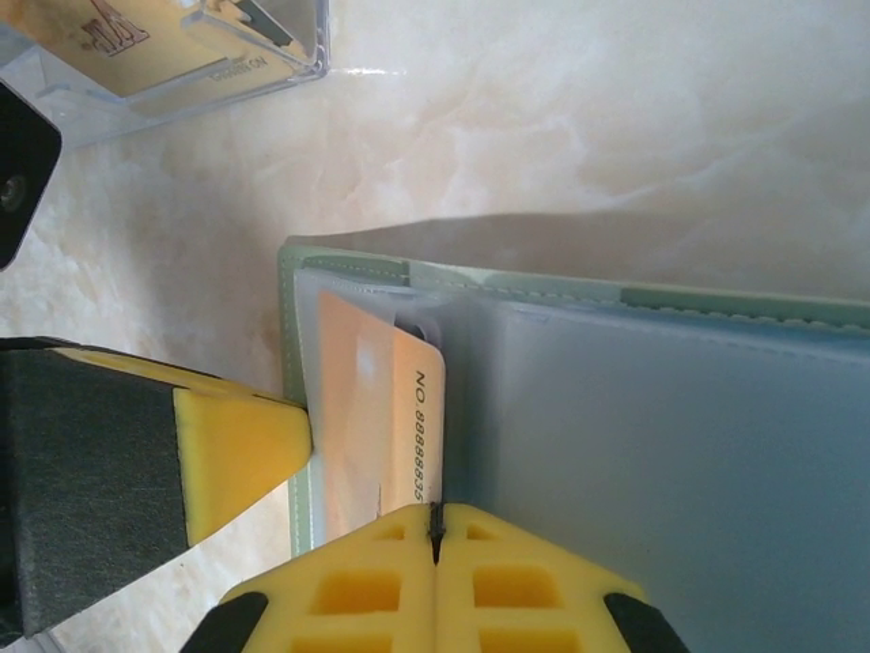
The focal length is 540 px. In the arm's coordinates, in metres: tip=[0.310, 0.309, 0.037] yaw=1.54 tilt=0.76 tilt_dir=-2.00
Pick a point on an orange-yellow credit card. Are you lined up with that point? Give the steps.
Orange-yellow credit card: at (382, 374)
Going straight down, the gripper lands at: (490, 501)
Offset right in the picture: about -0.028 m
Offset up in the picture: about 0.021 m
Picture right, in the arm's axes = (cos(yaw), sin(yaw)) = (cos(1.54), sin(1.54)) = (0.031, 1.000)
Picture up, in the arm's axes = (-sin(yaw), cos(yaw)) = (-1.000, 0.031)
Move = offset right * picture right + offset up * picture up = -0.028 * (0.031, 1.000) + 0.021 * (-1.000, 0.031) = (-0.022, -0.027) m
Goal = tip + move = (0.310, 0.309) + (-0.022, -0.027) = (0.288, 0.282) m
Length of the move = sqrt((-0.022)^2 + (-0.027)^2) = 0.035 m
Lined up (within 0.02 m)? 0.035 >= 0.02, so no
